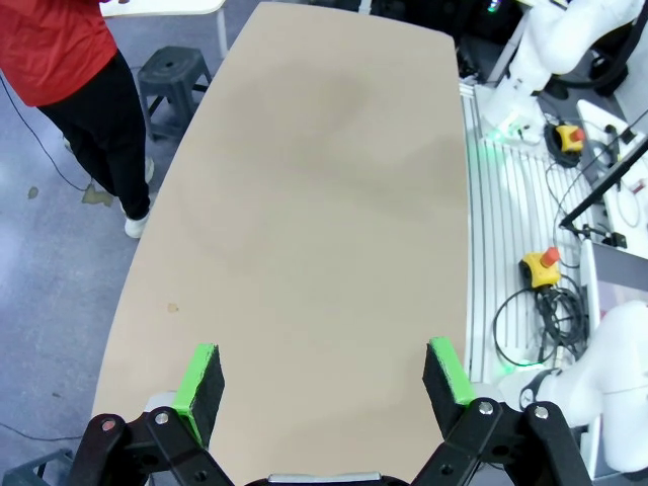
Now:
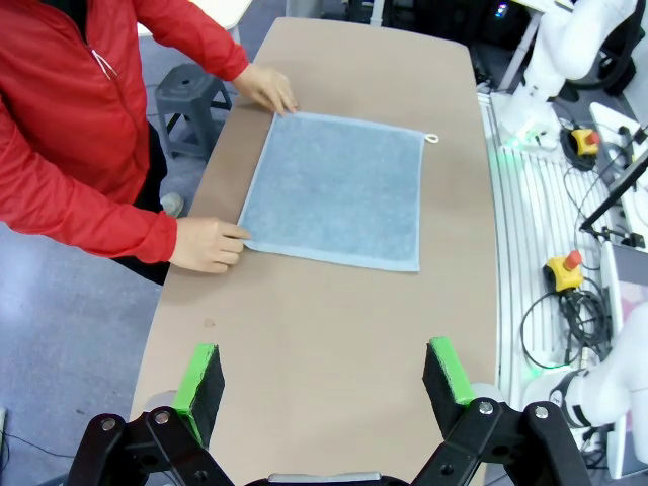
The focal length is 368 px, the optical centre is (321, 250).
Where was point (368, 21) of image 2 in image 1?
[356, 9]
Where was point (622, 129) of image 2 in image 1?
[608, 127]
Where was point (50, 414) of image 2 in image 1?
[26, 397]
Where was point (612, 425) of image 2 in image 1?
[585, 427]
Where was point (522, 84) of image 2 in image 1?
[507, 77]
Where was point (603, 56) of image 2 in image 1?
[596, 55]
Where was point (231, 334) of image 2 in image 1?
[194, 319]
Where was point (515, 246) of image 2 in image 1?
[492, 240]
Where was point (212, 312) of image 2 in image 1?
[176, 296]
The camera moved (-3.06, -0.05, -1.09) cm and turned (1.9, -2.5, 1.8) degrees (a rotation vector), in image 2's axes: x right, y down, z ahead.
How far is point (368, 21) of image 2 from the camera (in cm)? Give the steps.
Match in image 1: (356, 9)
Lens distortion: too large to triangulate
Depth ≈ 237.4 cm
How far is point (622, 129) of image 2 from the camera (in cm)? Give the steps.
Match in image 1: (608, 127)
Lens distortion: too large to triangulate
Depth ≈ 91.9 cm
